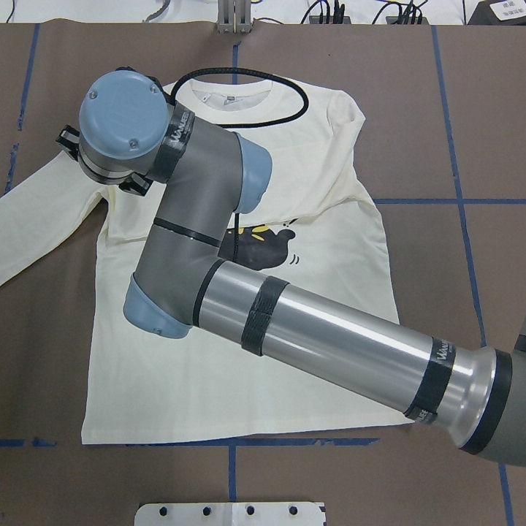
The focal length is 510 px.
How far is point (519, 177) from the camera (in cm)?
92.7
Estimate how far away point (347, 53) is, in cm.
102.5
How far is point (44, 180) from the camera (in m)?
0.905
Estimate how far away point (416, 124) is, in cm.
97.0
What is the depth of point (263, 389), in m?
0.781
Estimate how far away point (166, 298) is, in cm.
50.6
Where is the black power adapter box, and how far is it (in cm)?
(522, 12), 111.6 cm
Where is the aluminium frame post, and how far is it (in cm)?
(234, 16), 98.9 cm
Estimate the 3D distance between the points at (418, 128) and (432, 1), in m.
0.449
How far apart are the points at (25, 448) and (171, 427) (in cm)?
21.5
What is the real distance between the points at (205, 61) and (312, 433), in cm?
72.7
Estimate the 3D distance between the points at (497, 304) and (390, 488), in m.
0.342
